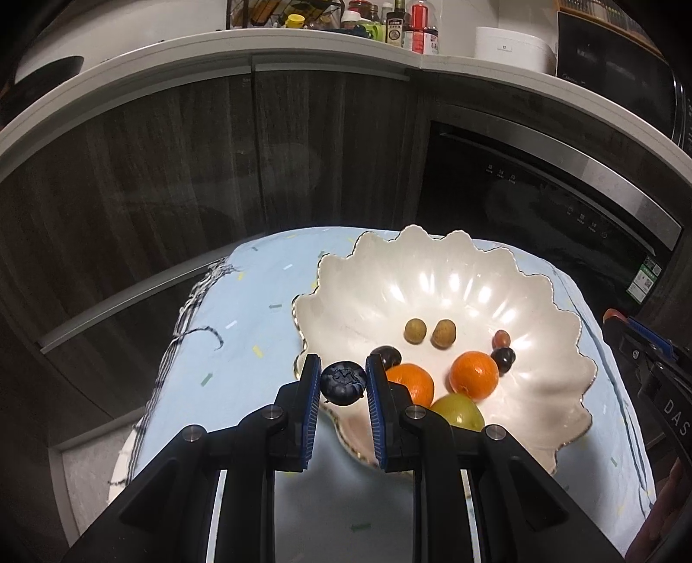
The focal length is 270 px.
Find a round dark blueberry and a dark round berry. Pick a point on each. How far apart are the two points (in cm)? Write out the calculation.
Round dark blueberry: pixel (343, 383), depth ≈ 10.8 cm
Dark round berry: pixel (504, 358), depth ≈ 21.6 cm
Gap across the image ≈ 15.8 cm
Depth gap = 21.6 − 10.8 = 10.8 cm
Total distance = √(gap across the image² + depth gap²) = √(15.8² + 10.8²) = 19.1 cm
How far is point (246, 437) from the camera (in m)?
0.062
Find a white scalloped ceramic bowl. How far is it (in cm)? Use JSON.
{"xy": [540, 347], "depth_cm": 22.4}
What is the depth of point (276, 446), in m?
0.065
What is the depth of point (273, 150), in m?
0.404
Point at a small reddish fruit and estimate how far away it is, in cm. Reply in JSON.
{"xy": [501, 337], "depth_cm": 24.0}
